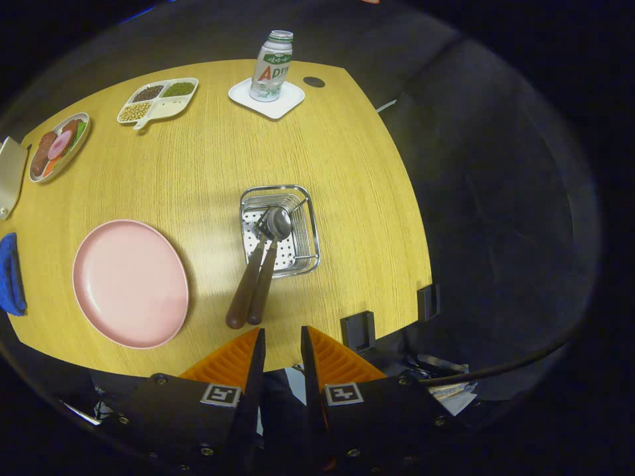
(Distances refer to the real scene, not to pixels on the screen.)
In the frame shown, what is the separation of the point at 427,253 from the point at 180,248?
18.10 inches

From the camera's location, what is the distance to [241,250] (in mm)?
285

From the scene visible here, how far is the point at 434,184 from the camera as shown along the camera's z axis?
591 mm

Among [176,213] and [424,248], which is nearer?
[176,213]

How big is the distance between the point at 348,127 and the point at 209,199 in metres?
0.34

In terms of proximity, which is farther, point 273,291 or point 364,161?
point 364,161

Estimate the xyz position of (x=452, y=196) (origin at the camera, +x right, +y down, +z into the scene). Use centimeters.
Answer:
(42.2, -14.8, 54.9)

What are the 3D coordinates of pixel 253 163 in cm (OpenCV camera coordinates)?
(-10.1, -14.0, 31.5)

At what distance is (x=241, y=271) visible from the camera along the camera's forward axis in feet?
0.92

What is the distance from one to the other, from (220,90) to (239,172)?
10.50 inches

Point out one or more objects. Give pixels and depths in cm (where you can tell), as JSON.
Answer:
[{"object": "cream box", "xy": [3, 177]}, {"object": "white square coaster", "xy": [281, 106], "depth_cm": 35.0}, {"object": "bottle", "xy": [272, 66]}, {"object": "pink plate", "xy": [130, 283], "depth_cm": 20.5}, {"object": "fork", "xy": [248, 281]}, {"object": "blue cloth", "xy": [8, 274]}]

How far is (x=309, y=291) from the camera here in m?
0.31

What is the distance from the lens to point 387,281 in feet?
1.19

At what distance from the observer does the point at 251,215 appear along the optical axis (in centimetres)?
28.4

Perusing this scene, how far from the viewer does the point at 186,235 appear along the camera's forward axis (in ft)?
0.85

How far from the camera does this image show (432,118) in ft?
1.56

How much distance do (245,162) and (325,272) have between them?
0.24 m

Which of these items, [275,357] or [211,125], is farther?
[211,125]
